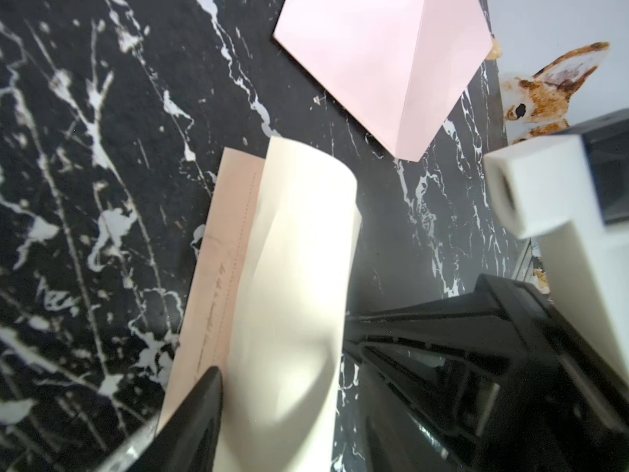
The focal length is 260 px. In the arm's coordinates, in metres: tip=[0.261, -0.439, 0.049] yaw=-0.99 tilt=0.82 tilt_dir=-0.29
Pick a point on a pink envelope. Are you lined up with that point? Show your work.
Pink envelope: pixel (395, 56)
Spot straight below the gripper: (292, 379)
Error right in the image: about 0.117 m
Error up in the image: about 0.169 m
Image right, in the arm's axes = (cos(yaw), sin(yaw)) = (cos(-0.99), sin(-0.99)) = (0.549, -0.836)
Image up, in the arm's axes = (-sin(yaw), cos(yaw)) = (0.836, 0.549)
Move = error right * image right + error up * image up = 0.117 * (0.549, -0.836) + 0.169 * (0.836, 0.549) = (0.206, -0.005) m
New position = tip + move = (0.261, -0.439) + (0.206, -0.005) = (0.467, -0.444) m
Length of the move = sqrt(0.206^2 + (-0.005)^2) = 0.206 m
Lined up (within 0.02 m)? 0.206 >= 0.02, so no
